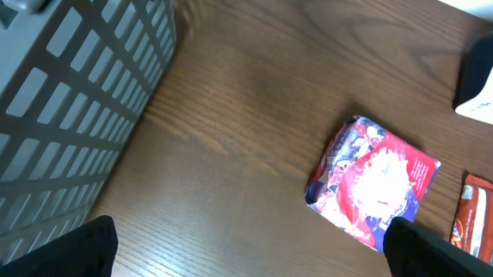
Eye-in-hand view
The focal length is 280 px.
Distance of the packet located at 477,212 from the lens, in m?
It's roughly 0.369 m from the lens.
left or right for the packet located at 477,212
Going by the photo, right.
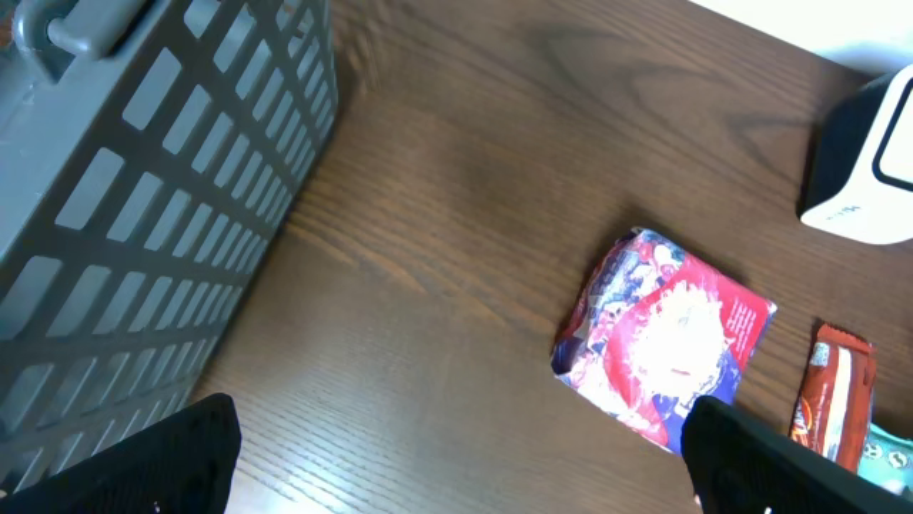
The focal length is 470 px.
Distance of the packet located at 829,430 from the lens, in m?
It's roughly 0.364 m from the lens.
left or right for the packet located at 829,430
Going by the photo, right.
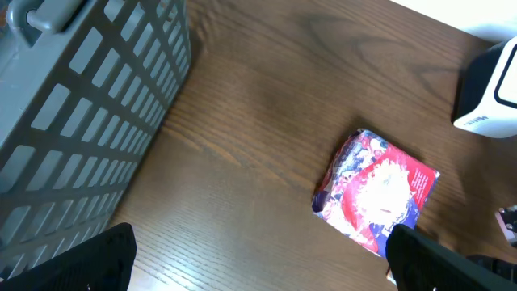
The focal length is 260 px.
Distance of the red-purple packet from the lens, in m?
It's roughly 0.322 m from the lens.
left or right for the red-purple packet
Going by the photo, right.
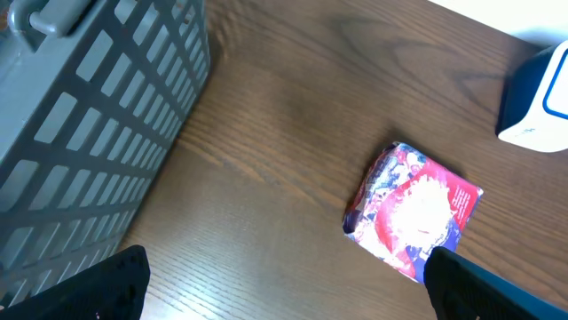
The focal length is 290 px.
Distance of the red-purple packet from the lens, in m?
It's roughly 0.321 m from the lens.
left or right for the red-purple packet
Going by the photo, right.
